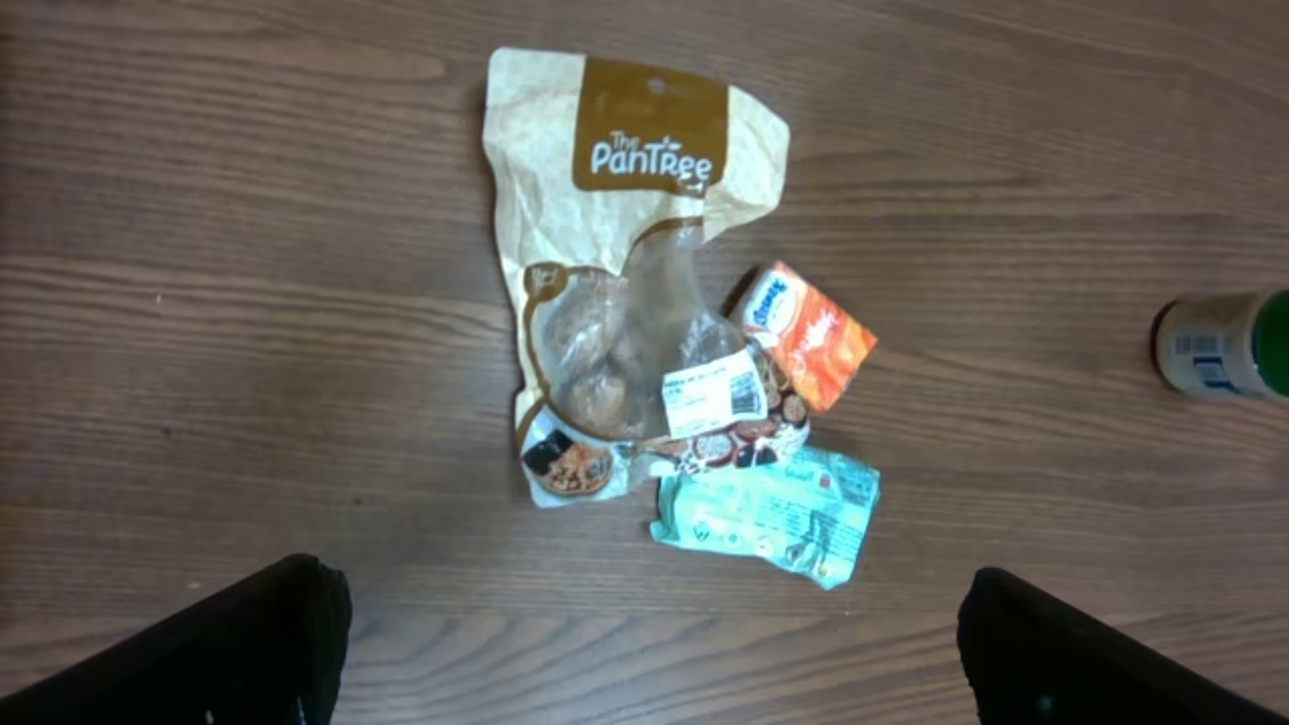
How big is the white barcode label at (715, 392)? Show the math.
Real span ≈ 4.8 cm
Edges: (665, 407), (763, 380)
Span in the image = sqrt((763 - 665)^2 + (407 - 380)^2) = 102 px
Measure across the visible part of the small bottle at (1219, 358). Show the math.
Real span ≈ 6.4 cm
Edges: (1219, 297), (1219, 397)
Span in the image = 397 - 297 = 100 px
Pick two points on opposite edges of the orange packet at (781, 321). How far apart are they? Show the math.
Real span ≈ 8.0 cm
Edges: (741, 288), (851, 379)
Span in the image = sqrt((851 - 741)^2 + (379 - 288)^2) = 143 px
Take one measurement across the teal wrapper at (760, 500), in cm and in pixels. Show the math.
Real span ≈ 10.6 cm
Edges: (677, 477), (867, 531)
Span in the image = sqrt((867 - 677)^2 + (531 - 477)^2) = 198 px
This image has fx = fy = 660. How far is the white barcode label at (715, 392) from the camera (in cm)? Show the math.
Distance = focal length * real span / span in the image = 660 * 4.8 / 102 = 31.1 cm
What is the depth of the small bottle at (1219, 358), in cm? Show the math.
Distance = focal length * real span / span in the image = 660 * 6.4 / 100 = 42.2 cm
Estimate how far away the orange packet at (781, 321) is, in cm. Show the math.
Distance = focal length * real span / span in the image = 660 * 8.0 / 143 = 36.9 cm
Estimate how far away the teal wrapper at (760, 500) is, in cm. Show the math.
Distance = focal length * real span / span in the image = 660 * 10.6 / 198 = 35.3 cm
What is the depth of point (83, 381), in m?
0.29
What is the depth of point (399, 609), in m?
0.33
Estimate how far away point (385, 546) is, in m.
0.32
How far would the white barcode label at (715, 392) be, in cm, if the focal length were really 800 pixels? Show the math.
Distance = focal length * real span / span in the image = 800 * 4.8 / 102 = 37.6 cm
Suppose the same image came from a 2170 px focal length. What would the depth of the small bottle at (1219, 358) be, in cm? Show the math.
Distance = focal length * real span / span in the image = 2170 * 6.4 / 100 = 138.9 cm
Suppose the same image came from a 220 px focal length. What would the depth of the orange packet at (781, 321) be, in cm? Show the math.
Distance = focal length * real span / span in the image = 220 * 8.0 / 143 = 12.3 cm
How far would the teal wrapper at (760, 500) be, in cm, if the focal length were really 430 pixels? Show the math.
Distance = focal length * real span / span in the image = 430 * 10.6 / 198 = 23.0 cm
